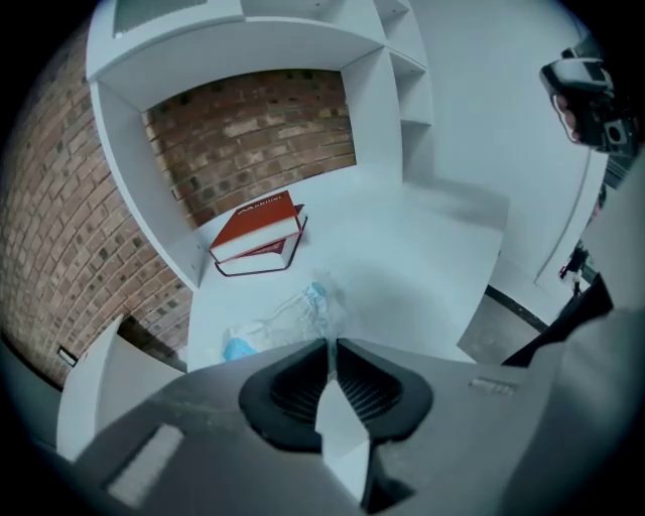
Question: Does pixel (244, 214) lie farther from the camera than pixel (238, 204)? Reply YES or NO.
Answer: NO.

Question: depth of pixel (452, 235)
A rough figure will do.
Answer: About 10 inches.

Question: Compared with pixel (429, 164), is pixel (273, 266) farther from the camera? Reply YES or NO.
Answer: NO.

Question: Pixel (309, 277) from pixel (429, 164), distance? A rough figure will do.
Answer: About 29 inches.

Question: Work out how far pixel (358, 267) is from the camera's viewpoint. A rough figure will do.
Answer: About 9 inches.

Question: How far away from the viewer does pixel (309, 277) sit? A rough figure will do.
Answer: About 9 inches.

